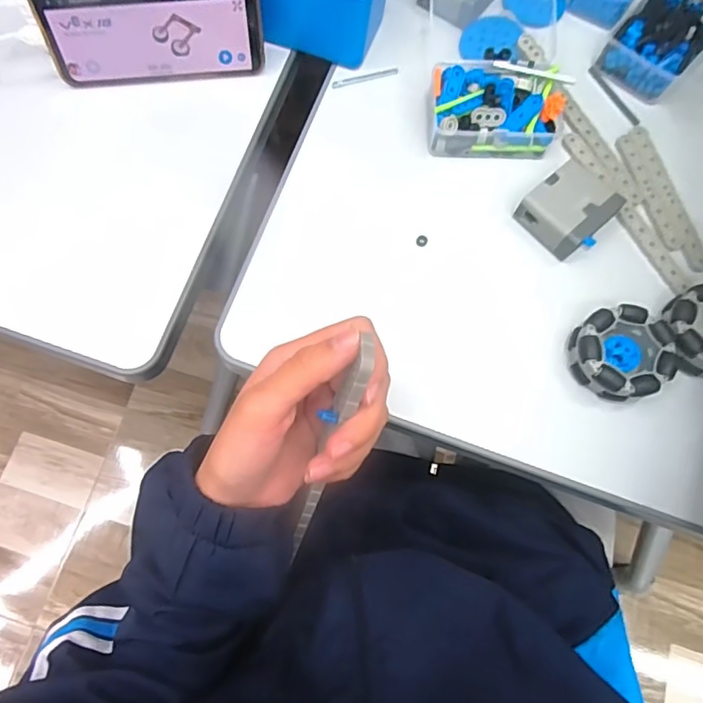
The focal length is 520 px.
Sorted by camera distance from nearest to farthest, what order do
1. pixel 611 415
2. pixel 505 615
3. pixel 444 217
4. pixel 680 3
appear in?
pixel 505 615 < pixel 611 415 < pixel 444 217 < pixel 680 3

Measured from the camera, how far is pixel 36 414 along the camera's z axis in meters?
0.93

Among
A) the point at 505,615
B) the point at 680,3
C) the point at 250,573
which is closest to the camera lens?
the point at 250,573

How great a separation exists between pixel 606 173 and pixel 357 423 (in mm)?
307

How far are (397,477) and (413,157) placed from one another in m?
0.26

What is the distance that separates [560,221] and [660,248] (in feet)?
0.27

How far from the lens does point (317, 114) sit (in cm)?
42.6

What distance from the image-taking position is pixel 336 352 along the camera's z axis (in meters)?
0.23

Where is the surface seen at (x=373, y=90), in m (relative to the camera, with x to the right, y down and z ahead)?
(0.015, -0.209, 0.434)

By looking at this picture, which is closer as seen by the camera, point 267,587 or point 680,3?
point 267,587

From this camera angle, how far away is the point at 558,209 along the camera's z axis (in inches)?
15.26

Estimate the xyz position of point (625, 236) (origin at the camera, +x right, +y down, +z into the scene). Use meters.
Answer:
(0.197, -0.083, 0.407)

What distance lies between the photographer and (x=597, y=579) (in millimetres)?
434

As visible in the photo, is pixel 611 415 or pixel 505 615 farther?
pixel 611 415

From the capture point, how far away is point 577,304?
0.39m

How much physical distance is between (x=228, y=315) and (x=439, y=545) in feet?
0.84

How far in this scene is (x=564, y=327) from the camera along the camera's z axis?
1.255 feet

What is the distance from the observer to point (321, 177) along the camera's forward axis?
1.352ft

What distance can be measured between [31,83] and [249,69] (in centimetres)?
19.8

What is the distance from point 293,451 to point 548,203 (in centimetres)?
25.6

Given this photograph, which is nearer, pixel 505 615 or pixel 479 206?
pixel 505 615

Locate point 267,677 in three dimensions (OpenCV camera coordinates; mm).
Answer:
(-48, 186, 283)

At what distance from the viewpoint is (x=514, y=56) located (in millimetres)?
422
